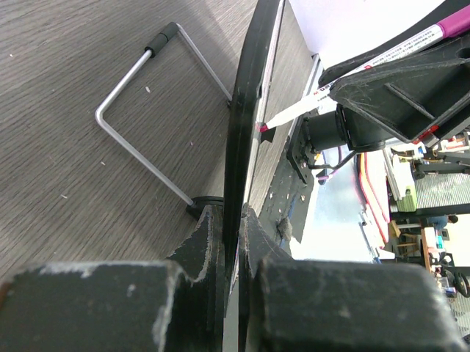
Am I, at my fingertips, closer than 400 mm to the magenta-ended marker at (x=454, y=25)?
Answer: yes
